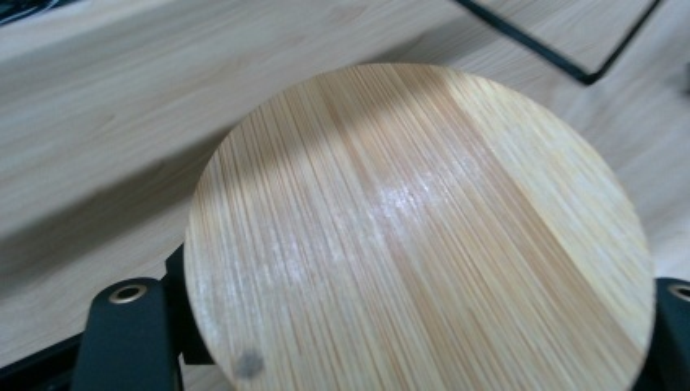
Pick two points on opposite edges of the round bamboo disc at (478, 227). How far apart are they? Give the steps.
Physical span ≈ 8.5 cm
Edges: (189, 227), (640, 227)
Apparent span = 640 - 189 = 451 px
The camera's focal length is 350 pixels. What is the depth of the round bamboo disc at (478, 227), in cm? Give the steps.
Depth = focal length * physical span / apparent span = 350 * 8.5 / 451 = 6.6 cm
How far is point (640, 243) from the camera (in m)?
0.06
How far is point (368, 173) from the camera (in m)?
0.07
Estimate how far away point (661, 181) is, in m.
0.26
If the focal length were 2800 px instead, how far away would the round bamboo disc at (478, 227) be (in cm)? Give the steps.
Depth = focal length * physical span / apparent span = 2800 * 8.5 / 451 = 52.8 cm
